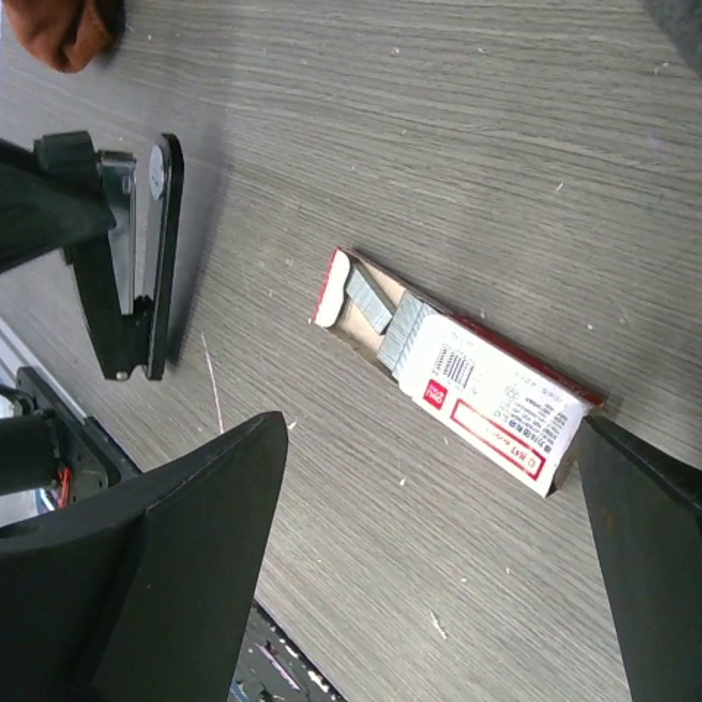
### Left or right: which way must the jaws travel to line up with the rust-brown cloth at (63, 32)?
left

### How far ahead of the fingertips, along the gripper's axis, is the box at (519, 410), in centimetres? Round it. Leave out the unit.
4

### Quick check: fingertips to the rust-brown cloth, along the approach axis, how far, in centimetres? Round it. Leave out the unit.
33

### For the box, what's the left/right correction for the gripper, in centimetres? Round it. Leave out the unit. Count right as positive.
+3

